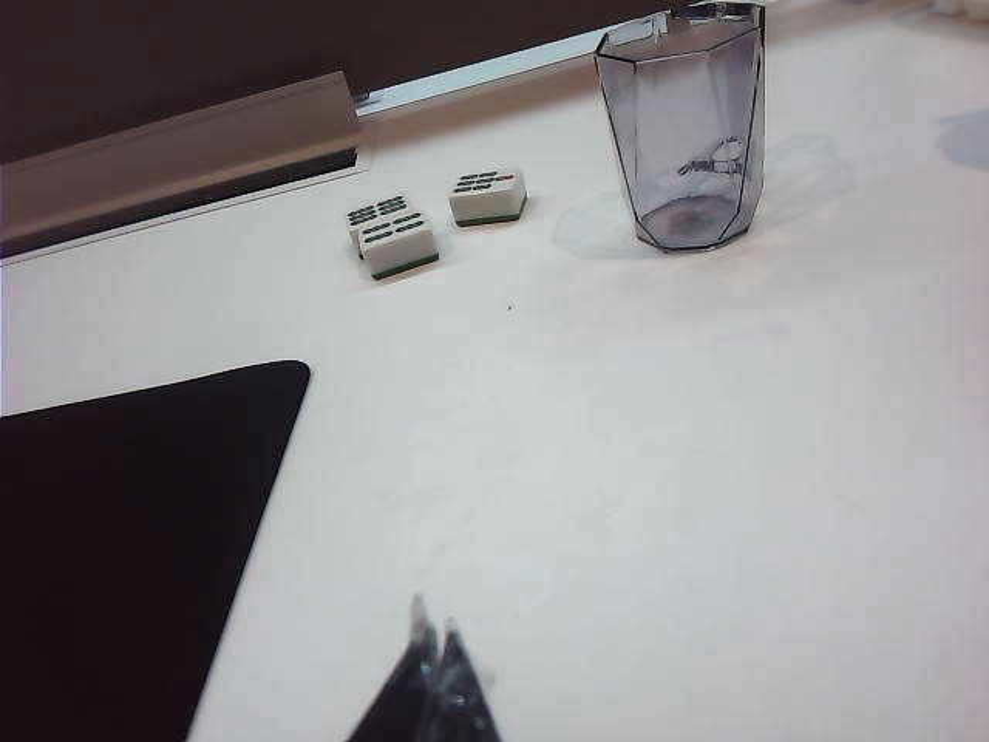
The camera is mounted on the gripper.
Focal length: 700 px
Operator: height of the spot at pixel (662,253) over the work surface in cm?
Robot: 0.0
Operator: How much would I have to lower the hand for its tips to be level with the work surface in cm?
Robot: 11.5
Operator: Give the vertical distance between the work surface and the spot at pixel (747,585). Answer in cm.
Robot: 0.0
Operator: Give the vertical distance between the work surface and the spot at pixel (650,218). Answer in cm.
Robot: 1.9
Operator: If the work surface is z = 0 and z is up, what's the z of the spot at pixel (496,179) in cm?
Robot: 2.2
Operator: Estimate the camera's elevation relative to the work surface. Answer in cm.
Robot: 19.9
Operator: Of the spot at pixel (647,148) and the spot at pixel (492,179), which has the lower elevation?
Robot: spot at pixel (492,179)
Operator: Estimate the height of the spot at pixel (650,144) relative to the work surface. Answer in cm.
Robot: 6.1
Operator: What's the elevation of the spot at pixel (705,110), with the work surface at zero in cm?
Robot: 7.3
